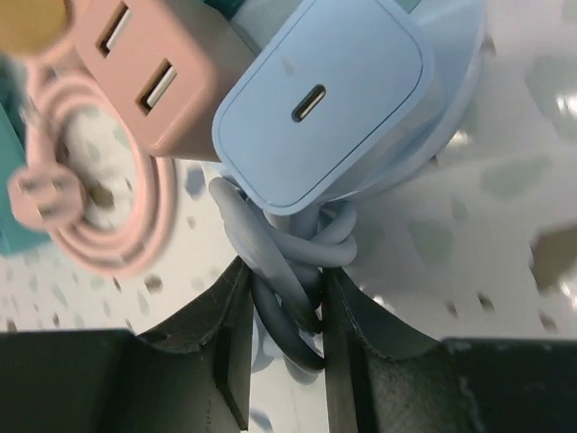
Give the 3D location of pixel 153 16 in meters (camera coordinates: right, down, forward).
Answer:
(-0.036, -0.054, 0.103)

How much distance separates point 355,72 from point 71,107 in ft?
0.579

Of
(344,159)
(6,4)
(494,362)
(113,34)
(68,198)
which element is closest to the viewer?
(494,362)

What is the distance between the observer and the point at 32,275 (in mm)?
271

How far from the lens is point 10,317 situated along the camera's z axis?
300mm

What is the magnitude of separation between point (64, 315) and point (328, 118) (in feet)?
0.847

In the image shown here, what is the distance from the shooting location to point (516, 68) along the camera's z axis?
0.116m

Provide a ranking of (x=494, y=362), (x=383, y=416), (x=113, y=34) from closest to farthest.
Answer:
(x=494, y=362)
(x=383, y=416)
(x=113, y=34)

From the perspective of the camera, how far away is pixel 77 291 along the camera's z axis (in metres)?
0.249

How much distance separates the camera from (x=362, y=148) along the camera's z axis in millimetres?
82

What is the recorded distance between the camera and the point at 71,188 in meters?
0.207

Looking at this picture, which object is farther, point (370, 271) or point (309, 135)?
point (370, 271)

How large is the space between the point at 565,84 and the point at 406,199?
5.8 cm

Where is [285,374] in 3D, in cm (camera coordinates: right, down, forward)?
(-0.1, 7.6, 18.4)

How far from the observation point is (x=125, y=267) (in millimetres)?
215

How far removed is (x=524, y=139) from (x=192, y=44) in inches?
4.06

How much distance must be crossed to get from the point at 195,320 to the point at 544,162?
0.113 metres

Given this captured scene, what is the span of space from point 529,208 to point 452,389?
108 millimetres

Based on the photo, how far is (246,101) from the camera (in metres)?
0.092

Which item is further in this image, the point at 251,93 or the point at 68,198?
the point at 68,198

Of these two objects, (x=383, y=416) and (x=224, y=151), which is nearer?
(x=383, y=416)

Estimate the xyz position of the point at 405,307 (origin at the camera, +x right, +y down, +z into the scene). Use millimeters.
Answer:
(45, 35, 149)

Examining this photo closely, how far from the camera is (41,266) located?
0.263m
